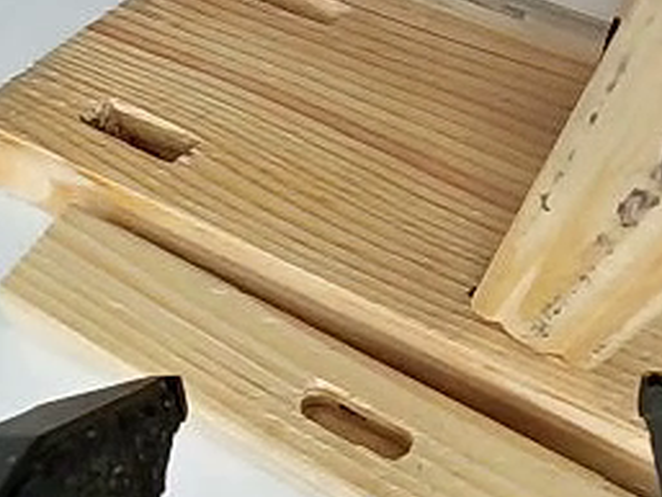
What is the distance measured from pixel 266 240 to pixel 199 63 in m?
0.09

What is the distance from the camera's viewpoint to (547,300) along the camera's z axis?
0.603 feet

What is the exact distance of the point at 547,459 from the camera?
18.6 centimetres

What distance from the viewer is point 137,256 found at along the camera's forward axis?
22.8 cm

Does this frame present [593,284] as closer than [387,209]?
Yes

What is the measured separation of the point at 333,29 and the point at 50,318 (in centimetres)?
14.8

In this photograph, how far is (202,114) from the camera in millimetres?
266

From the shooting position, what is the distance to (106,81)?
27.4cm

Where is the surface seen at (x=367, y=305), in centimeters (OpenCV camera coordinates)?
(1.0, 1.6, 21.3)

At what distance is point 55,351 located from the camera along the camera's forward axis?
0.768 ft

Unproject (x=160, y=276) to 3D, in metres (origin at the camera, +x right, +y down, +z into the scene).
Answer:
(-0.048, 0.008, 0.224)

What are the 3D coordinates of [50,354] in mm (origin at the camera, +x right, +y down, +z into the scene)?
(-82, 32, 234)

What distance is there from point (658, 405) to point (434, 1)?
0.826ft

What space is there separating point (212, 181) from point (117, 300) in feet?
0.16

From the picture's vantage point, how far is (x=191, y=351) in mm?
210

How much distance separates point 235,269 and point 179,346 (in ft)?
0.11

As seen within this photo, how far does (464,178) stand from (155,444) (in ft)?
0.57

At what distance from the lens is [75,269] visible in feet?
0.75

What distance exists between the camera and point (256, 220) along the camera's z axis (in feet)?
0.77
